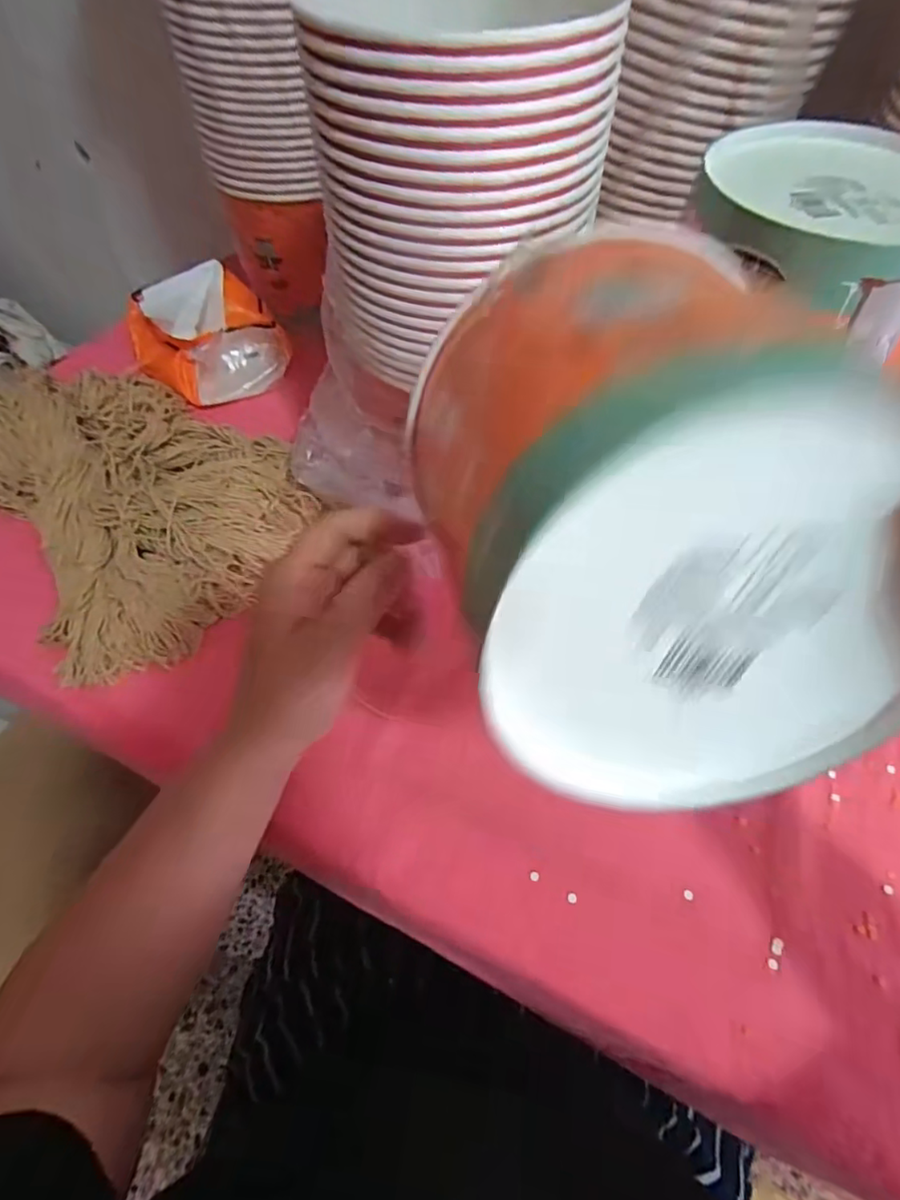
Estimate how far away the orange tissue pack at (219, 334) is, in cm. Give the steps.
Opposite edges: (141, 370), (270, 313)
True size ≈ 13.7 cm
Apparent size = √((270 - 141)² + (370 - 313)²) = 141 px
Focal length ≈ 570 px
Depth = focal length · true size / apparent size = 570 · 13.7 / 141 = 55.4 cm
